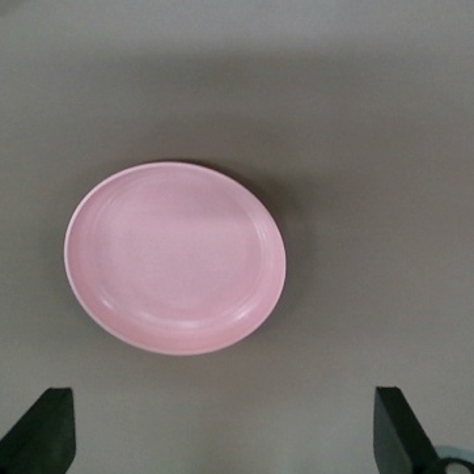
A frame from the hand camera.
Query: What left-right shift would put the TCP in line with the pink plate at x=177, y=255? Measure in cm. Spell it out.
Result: Seven centimetres to the left.
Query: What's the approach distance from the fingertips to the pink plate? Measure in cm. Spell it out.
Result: Thirty-one centimetres.
